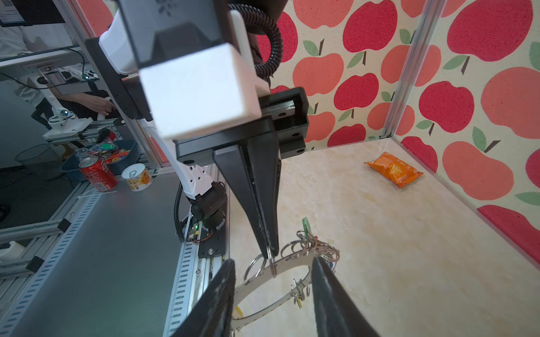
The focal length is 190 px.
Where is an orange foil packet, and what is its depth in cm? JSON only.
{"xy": [392, 167], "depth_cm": 62.7}
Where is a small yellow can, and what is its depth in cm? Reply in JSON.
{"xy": [135, 174], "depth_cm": 66.3}
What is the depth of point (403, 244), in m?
0.489
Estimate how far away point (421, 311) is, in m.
0.388
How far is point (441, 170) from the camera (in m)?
0.663
